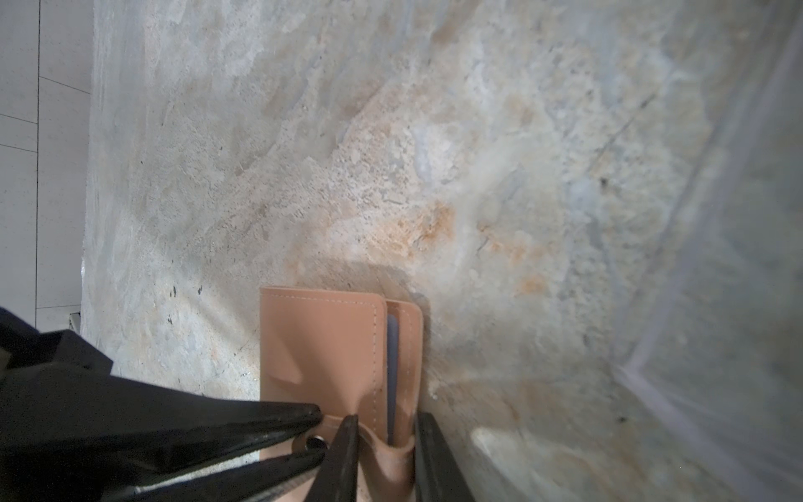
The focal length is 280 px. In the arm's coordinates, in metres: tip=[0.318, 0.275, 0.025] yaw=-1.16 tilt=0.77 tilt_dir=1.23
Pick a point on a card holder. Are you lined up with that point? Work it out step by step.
Card holder: pixel (324, 330)
Spot straight below the gripper: (403, 418)
Offset right in the image ≈ -0.036 m
Offset up in the image ≈ 0.028 m
Image right, in the arm's axes = (cos(yaw), sin(yaw)) = (cos(-1.16), sin(-1.16)) = (0.399, -0.917)
Image up, in the arm's axes = (-sin(yaw), cos(yaw)) = (0.917, 0.399)
Move = offset right · image right + offset up · image up = -0.036 · (0.399, -0.917) + 0.028 · (0.917, 0.399) = (0.011, 0.044) m
Target = tip + move = (0.318, 0.275) + (0.011, 0.044) = (0.329, 0.319) m
Length of the move = √(0.011² + 0.044²) = 0.045 m
Lined up (within 0.02 m)? 0.045 ≥ 0.02, so no
